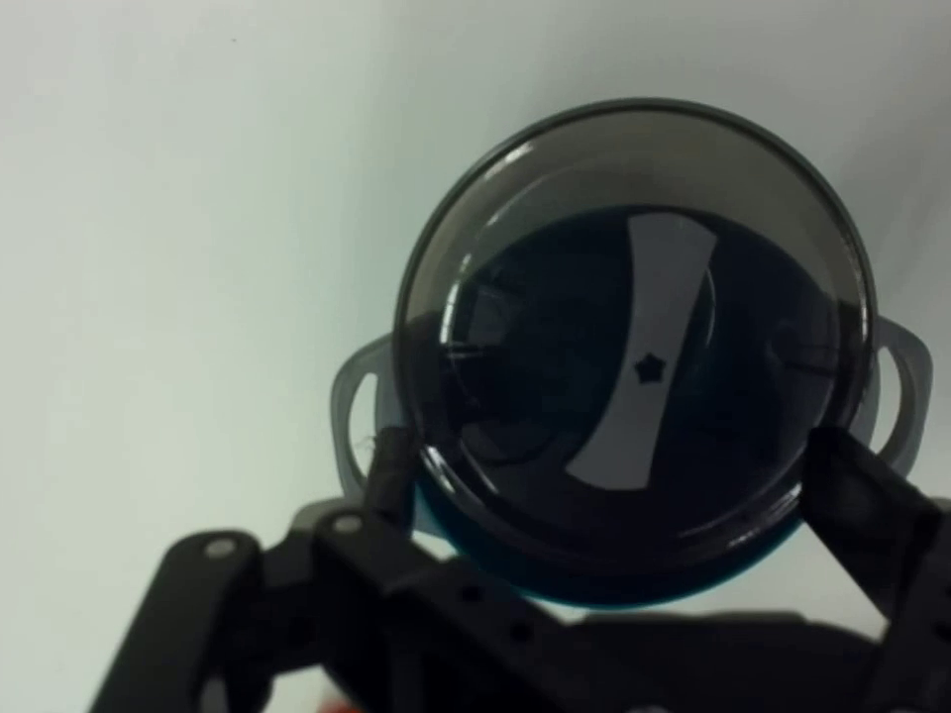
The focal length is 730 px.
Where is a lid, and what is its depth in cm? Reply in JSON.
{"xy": [635, 337], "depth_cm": 15.6}
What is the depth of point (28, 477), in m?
0.282
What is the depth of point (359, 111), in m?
0.230
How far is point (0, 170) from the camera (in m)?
0.237
